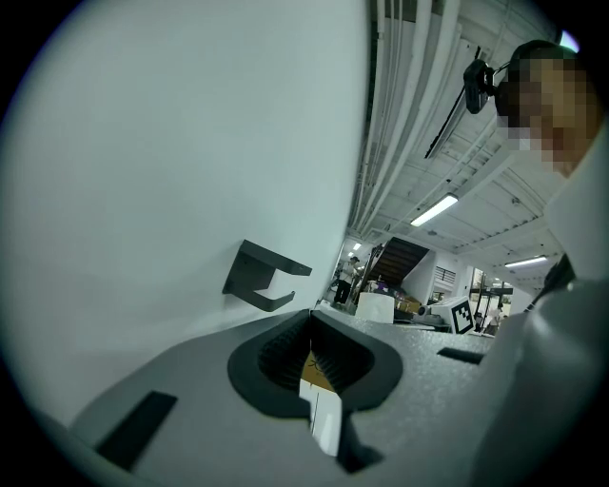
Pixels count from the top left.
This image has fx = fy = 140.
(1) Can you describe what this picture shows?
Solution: A fisheye view from a gripper facing a dark bracket on a pale wall, with a person close by on the right and a large indoor workspace behind.
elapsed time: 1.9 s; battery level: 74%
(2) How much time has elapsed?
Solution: 1.9 seconds have elapsed.
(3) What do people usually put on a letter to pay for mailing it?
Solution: A postage stamp
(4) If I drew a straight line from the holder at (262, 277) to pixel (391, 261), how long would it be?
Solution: roughly 465.0 cm
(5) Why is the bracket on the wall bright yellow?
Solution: The bracket on the wall isn't yellow; it is dark grey or black.
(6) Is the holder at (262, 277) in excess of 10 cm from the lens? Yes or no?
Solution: Yes.
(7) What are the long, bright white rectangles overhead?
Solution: They are ceiling lights.
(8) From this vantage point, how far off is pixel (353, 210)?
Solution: Close to 316.0 cm.
